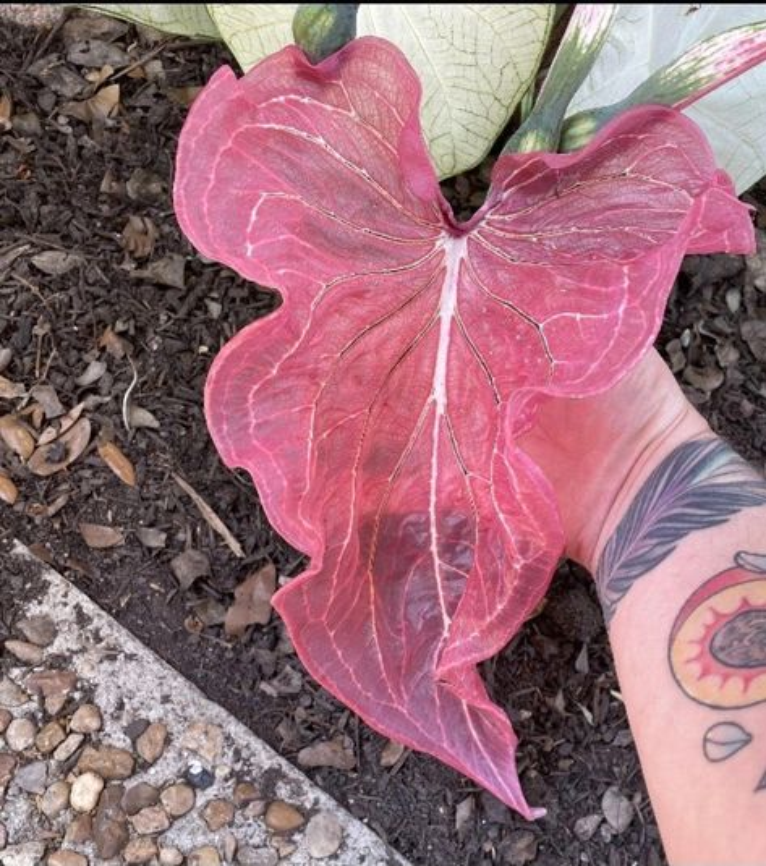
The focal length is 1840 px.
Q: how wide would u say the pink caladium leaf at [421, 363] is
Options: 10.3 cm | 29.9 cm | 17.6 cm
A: 17.6 cm
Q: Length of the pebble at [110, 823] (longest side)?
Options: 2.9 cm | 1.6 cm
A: 2.9 cm
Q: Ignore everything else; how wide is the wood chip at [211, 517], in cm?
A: 0.5 cm.
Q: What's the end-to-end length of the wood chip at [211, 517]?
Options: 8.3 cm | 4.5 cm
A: 4.5 cm
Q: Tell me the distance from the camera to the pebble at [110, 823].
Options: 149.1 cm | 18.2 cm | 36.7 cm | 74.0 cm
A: 74.0 cm
